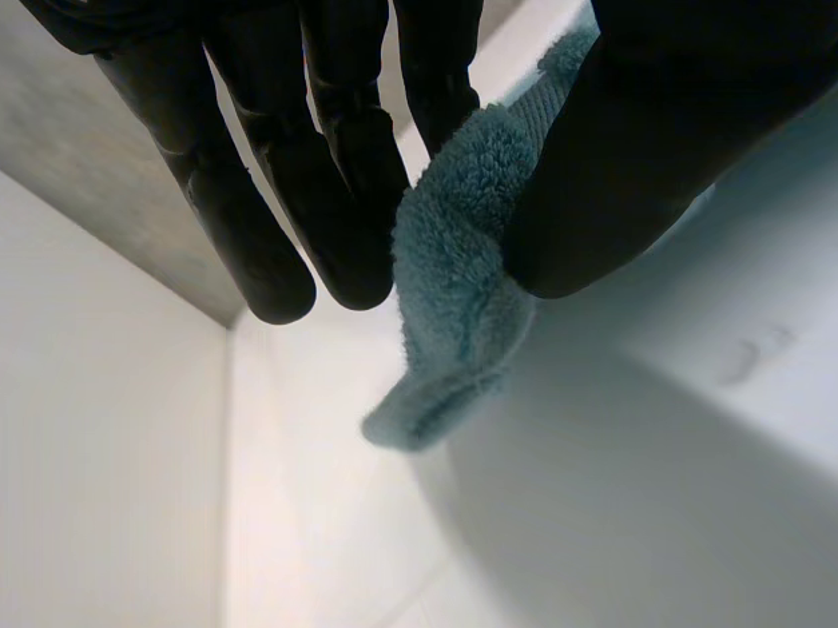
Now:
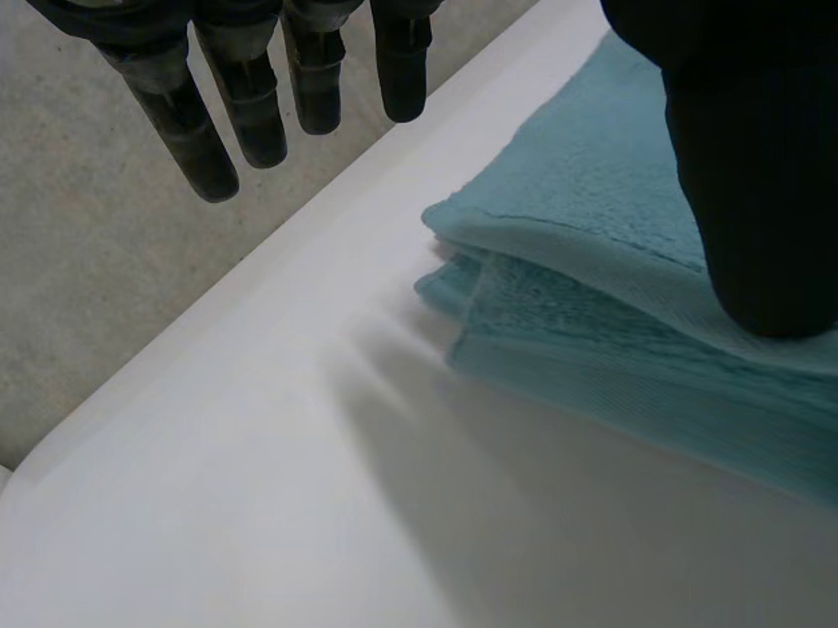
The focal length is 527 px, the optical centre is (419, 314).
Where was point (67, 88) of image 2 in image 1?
out of view
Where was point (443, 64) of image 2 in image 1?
out of view
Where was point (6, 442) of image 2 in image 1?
[221, 308]
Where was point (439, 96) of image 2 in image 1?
out of view
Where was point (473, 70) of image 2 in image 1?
out of view
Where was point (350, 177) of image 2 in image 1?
[500, 42]
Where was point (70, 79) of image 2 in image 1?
out of view
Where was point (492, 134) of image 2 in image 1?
out of view
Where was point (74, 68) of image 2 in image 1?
out of view
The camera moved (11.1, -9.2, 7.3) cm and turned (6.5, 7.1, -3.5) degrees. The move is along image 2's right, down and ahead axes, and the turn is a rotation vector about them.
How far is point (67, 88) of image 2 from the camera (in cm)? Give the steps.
Same point in image 1: out of view, so can't triangulate
Depth by eye ~ 50.6 cm
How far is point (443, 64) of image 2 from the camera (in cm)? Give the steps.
Same point in image 1: out of view, so can't triangulate
Depth by eye ~ 64.5 cm
